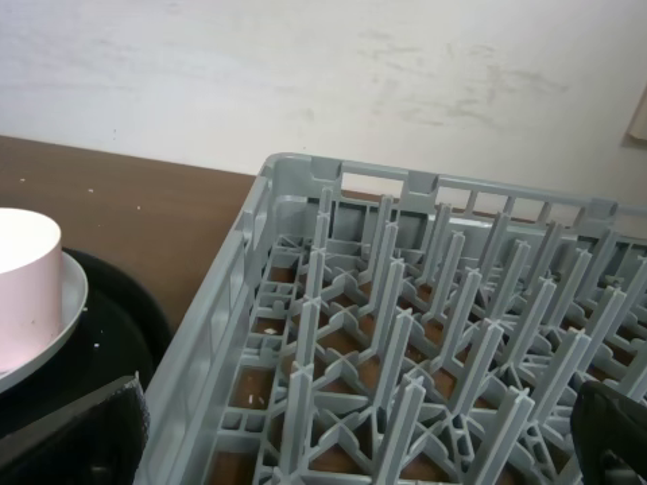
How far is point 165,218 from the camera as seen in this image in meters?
0.50

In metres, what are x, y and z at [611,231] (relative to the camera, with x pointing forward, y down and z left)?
(0.423, -0.012, -0.293)

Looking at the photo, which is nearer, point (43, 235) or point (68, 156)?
point (43, 235)

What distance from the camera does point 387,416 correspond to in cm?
27.8

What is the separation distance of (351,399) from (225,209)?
12.48 inches

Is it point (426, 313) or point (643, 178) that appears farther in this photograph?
point (643, 178)

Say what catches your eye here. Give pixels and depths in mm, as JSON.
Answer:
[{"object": "rack", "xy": [467, 310], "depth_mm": 324}]

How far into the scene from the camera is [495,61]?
0.52 meters

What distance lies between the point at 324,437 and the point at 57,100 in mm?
594

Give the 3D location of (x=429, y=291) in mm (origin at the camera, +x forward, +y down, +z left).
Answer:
(421, 48, -104)

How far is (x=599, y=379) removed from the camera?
0.33 m

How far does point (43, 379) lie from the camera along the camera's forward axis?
0.958 ft

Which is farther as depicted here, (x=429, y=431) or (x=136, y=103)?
(x=136, y=103)

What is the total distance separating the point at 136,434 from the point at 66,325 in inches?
9.69

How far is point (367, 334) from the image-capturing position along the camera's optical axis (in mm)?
351

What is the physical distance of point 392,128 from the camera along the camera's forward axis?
57.7 centimetres

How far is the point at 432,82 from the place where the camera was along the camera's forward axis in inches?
21.34

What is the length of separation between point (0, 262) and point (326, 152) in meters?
0.40
